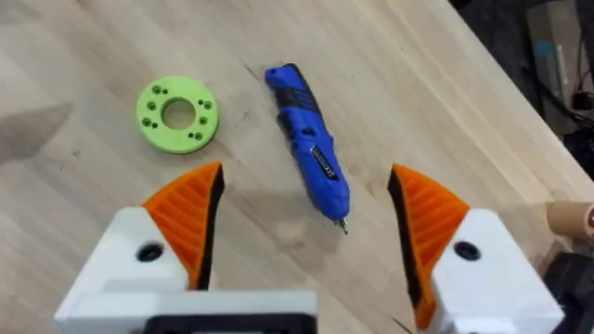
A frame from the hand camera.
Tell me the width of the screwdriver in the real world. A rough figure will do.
5 cm
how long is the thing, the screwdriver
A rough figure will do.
23 cm
